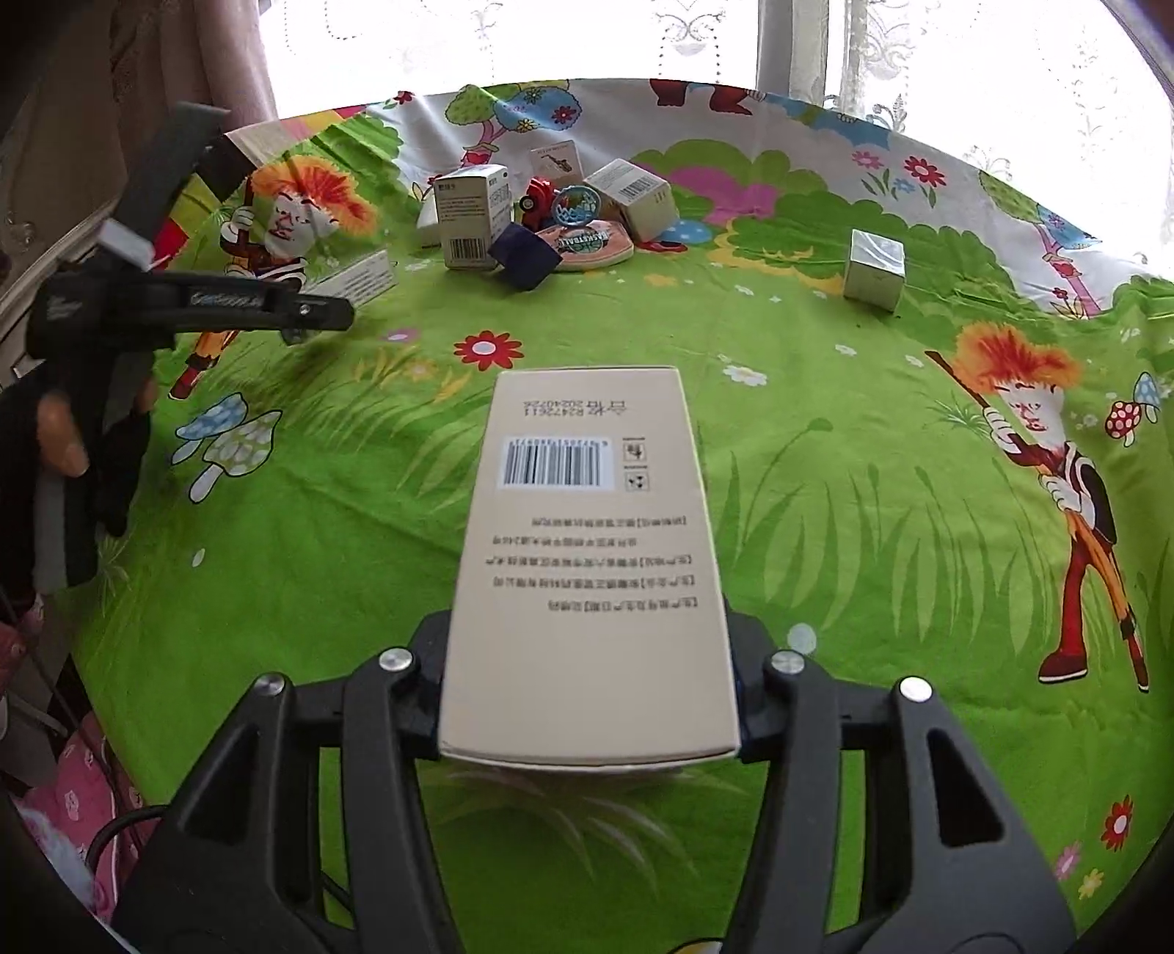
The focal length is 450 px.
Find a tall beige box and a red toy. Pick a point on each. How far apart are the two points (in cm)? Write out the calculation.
Tall beige box: pixel (588, 643), depth ≈ 7.1 cm
Red toy: pixel (536, 203), depth ≈ 29.3 cm
Offset across the image ≈ 22.1 cm
Depth offset = 29.3 - 7.1 = 22.2 cm
Distance = √(offset across the image² + depth offset²) = √(22.1² + 22.2²) = 31.3 cm
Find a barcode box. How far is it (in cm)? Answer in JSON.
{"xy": [642, 197], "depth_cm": 28.6}
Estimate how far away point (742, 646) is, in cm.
8.2
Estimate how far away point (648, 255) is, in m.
0.30
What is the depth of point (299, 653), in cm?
11.5
